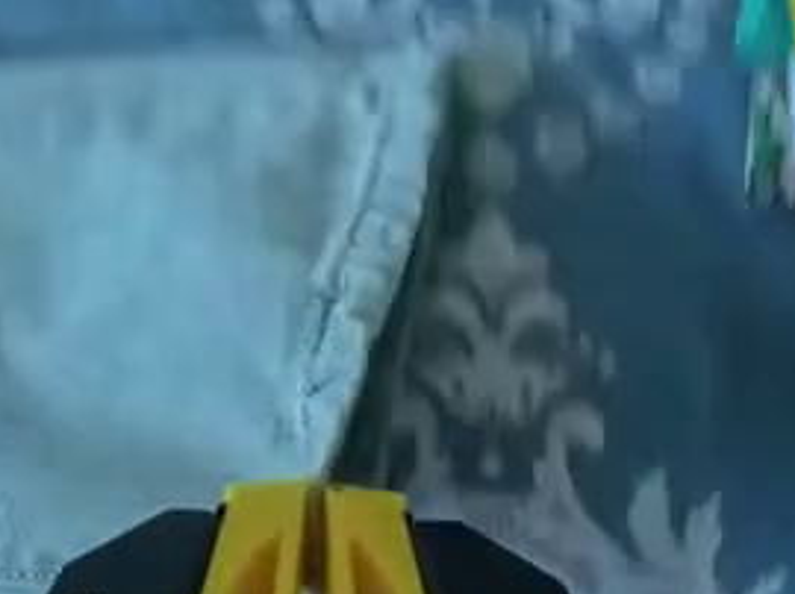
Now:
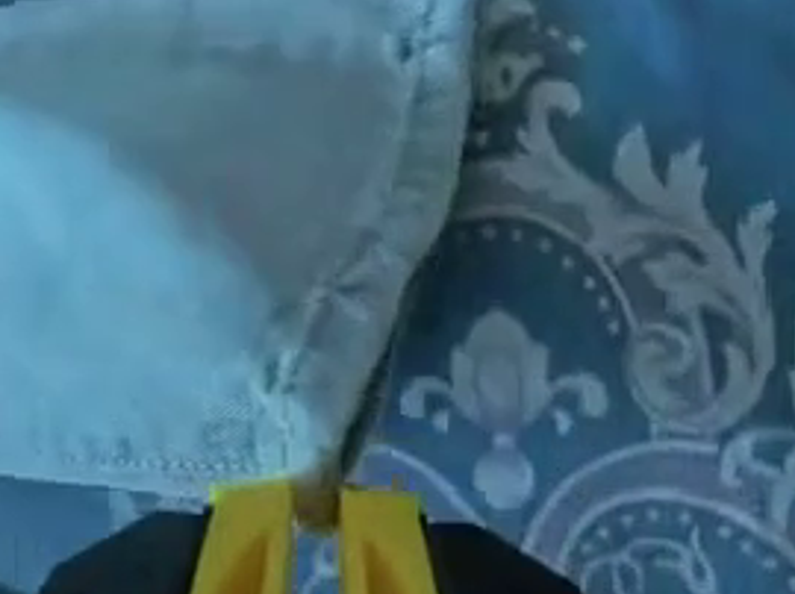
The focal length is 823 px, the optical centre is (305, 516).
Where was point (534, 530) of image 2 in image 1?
out of view
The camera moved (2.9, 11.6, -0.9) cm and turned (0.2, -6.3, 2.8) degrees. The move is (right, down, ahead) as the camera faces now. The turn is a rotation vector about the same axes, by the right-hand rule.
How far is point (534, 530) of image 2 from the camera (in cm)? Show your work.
In image 1: out of view, so can't triangulate
Depth ≈ 26.7 cm
